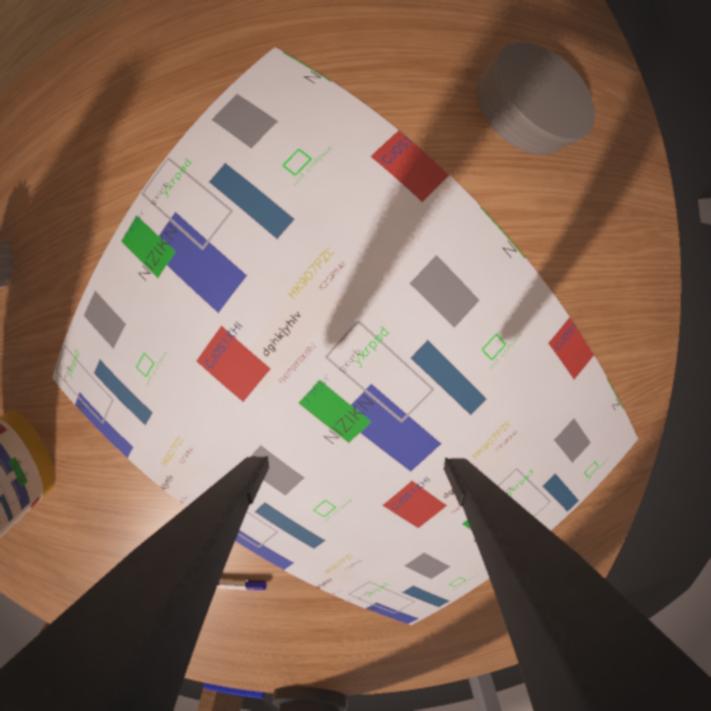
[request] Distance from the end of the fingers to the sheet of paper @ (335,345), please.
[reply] 48 mm
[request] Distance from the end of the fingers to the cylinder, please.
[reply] 157 mm
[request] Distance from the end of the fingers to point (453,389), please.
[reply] 55 mm
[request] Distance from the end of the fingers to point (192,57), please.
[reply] 198 mm
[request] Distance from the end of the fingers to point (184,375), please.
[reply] 86 mm
